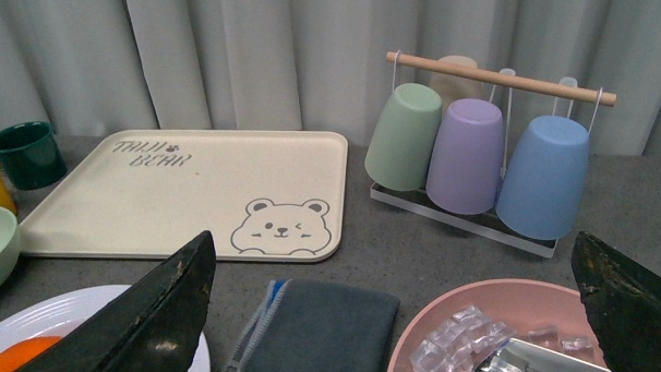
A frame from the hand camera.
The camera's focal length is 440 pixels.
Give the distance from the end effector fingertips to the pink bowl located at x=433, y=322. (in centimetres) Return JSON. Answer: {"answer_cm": 23.8}
